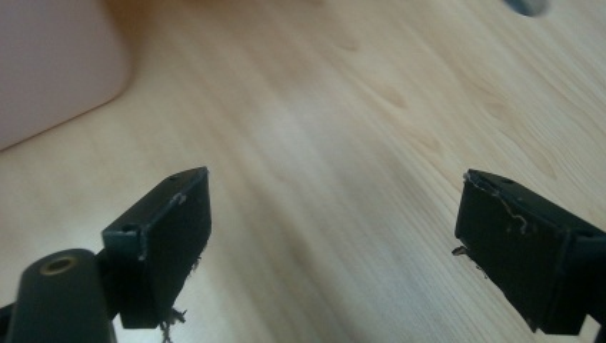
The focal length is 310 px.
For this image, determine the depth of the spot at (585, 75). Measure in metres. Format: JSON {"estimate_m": 0.240}
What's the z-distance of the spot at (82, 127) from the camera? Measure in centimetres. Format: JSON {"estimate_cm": 16.1}
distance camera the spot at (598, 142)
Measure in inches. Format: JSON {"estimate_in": 8.7}
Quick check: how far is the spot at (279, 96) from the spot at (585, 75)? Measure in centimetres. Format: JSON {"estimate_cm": 24.2}
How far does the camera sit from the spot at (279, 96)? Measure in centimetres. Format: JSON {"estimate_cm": 18.7}
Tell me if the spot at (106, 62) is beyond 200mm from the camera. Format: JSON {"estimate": false}
